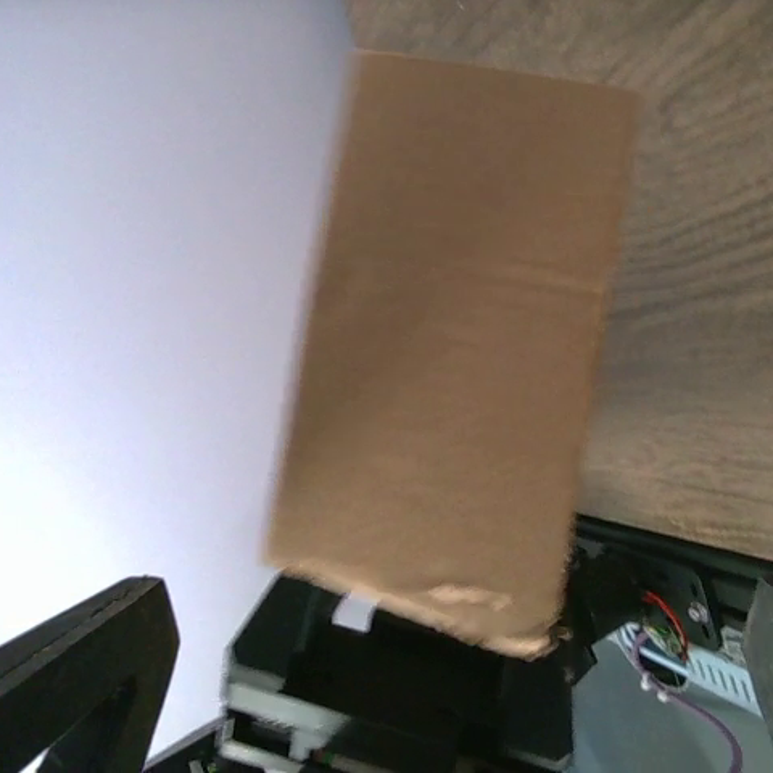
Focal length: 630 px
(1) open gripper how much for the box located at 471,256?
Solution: 0.050 meters
